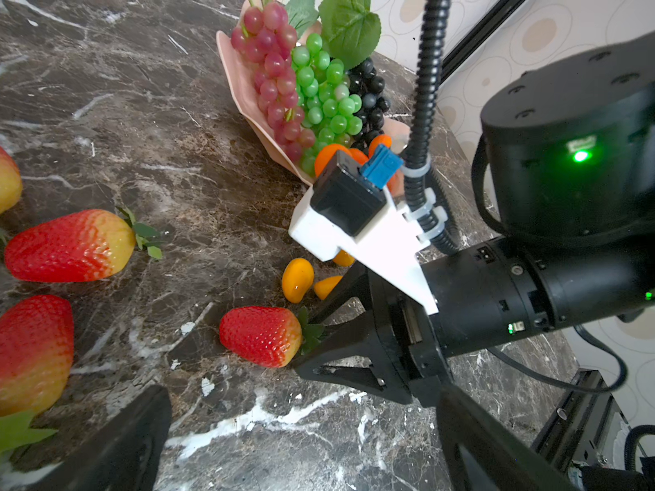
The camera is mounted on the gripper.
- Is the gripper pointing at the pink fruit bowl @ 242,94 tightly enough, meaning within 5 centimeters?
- No.
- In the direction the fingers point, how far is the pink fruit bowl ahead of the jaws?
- The approach-axis offset between the TCP and the pink fruit bowl is 23.0 centimeters.
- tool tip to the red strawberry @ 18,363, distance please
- The separation between the fingertips and the red strawberry @ 18,363 measures 13.1 centimeters.
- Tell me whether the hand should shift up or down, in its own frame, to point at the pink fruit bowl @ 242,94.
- To aim directly at the pink fruit bowl @ 242,94, the end effector must shift, in its own frame, up.
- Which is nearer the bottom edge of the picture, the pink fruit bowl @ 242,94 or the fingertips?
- The fingertips are nearer the bottom of the picture than the pink fruit bowl @ 242,94.
